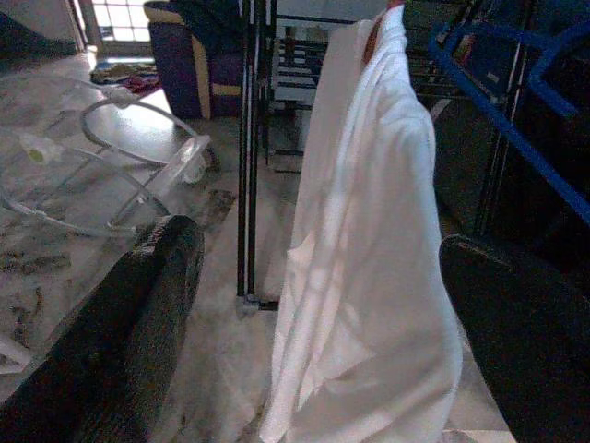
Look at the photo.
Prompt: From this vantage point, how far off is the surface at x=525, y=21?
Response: It's about 29.0 inches away.

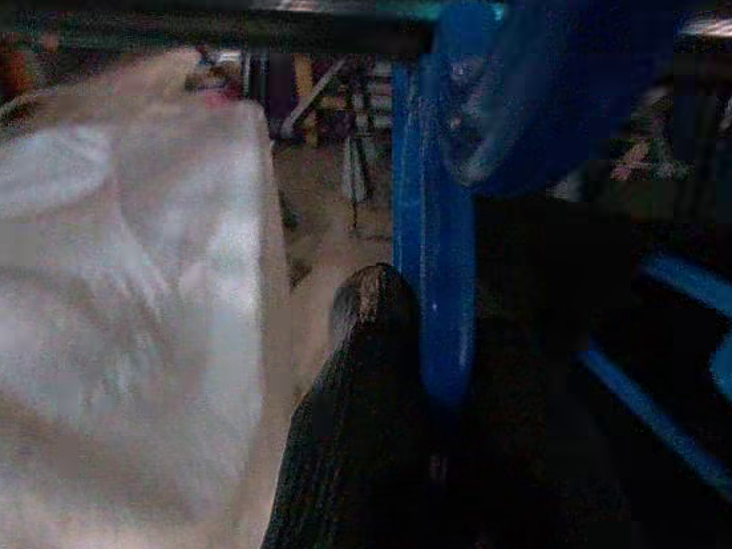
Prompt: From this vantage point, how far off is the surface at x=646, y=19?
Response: It's about 2.2 inches away.

